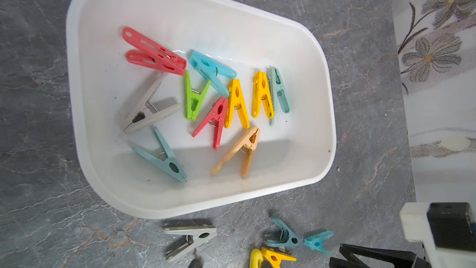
**If you cut the photo in half but wanted to keep the part of the white storage box seen at (x=77, y=114), which half would you keep, right or left?**
left

**Suppose the right side of the image were blacked out. Would the part of the white storage box seen at (x=77, y=114) be hidden?**
no

